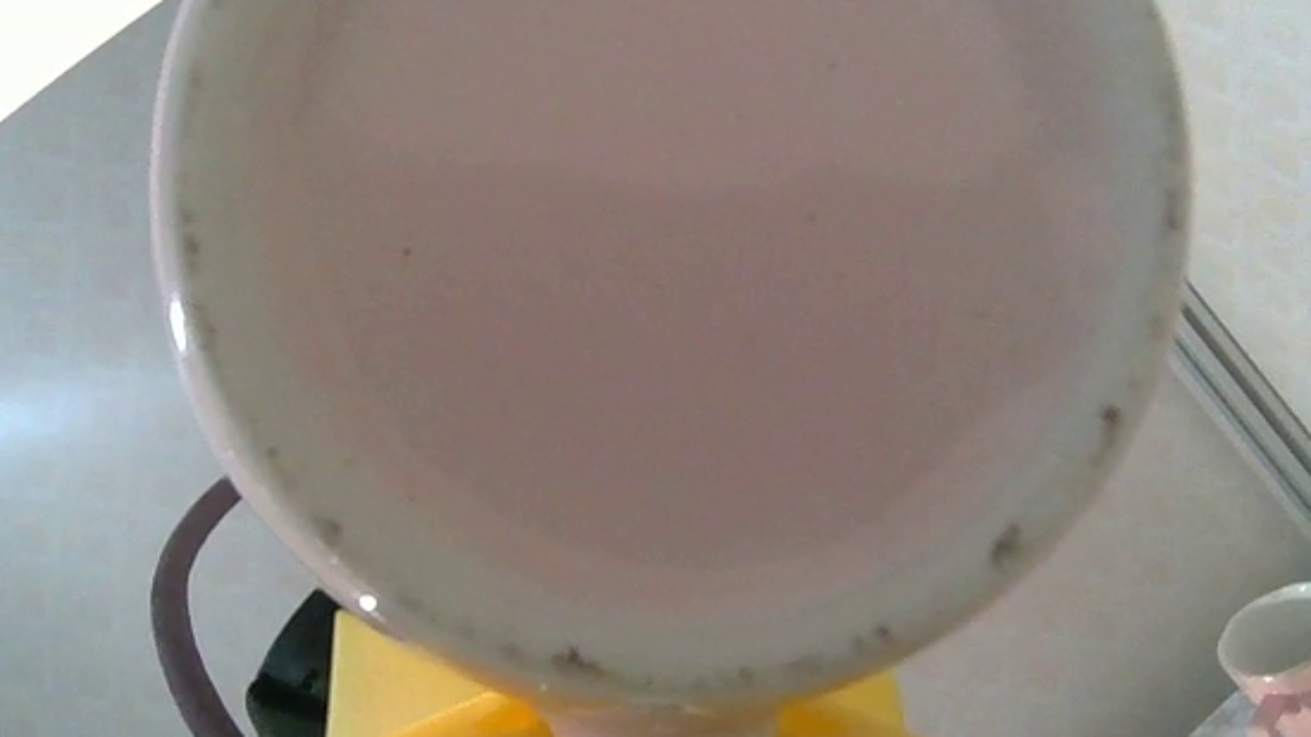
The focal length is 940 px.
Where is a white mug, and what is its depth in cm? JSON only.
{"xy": [670, 172], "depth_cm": 5.8}
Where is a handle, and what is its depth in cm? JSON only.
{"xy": [1274, 709], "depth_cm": 55.7}
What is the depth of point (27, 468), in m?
0.699
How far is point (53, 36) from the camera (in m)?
0.685
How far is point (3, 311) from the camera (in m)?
0.693
